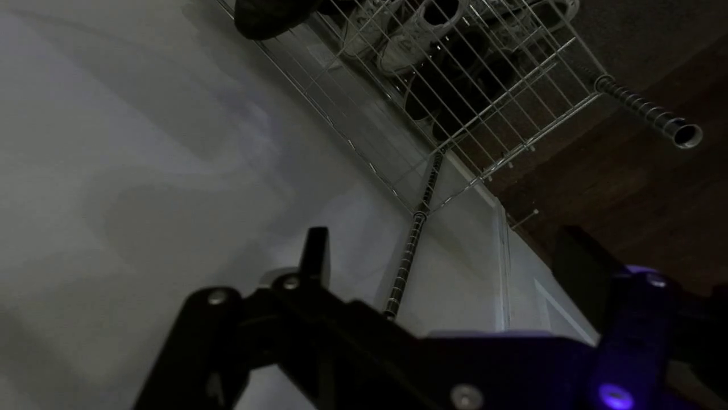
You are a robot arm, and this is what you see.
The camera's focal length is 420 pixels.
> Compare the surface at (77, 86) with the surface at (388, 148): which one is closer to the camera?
the surface at (77, 86)
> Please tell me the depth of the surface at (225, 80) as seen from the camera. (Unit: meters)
0.686 m
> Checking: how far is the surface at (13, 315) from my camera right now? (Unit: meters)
0.306 m
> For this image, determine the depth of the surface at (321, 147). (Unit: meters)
0.775 m
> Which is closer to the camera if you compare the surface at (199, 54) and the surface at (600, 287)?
the surface at (600, 287)
